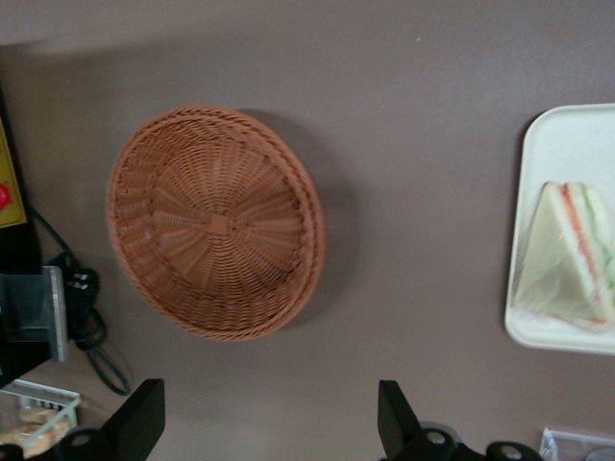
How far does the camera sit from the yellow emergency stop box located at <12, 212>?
The camera sees the yellow emergency stop box located at <12, 212> at a depth of 21.6 inches.
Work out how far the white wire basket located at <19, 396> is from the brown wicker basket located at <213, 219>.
The vector from the white wire basket located at <19, 396> to the brown wicker basket located at <213, 219> has a length of 20.8 inches.
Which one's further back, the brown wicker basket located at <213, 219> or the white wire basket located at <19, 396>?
Of the brown wicker basket located at <213, 219> and the white wire basket located at <19, 396>, the one with the larger depth is the white wire basket.
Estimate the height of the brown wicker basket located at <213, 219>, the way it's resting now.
The brown wicker basket located at <213, 219> stands 2.3 inches high.
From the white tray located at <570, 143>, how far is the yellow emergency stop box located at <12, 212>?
The direct distance between the white tray located at <570, 143> and the yellow emergency stop box located at <12, 212> works out to 28.7 inches.
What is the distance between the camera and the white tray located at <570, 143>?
Looking through the camera, the white tray located at <570, 143> is about 15.0 inches away.
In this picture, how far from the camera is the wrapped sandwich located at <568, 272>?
The wrapped sandwich located at <568, 272> is at a depth of 16.1 inches.
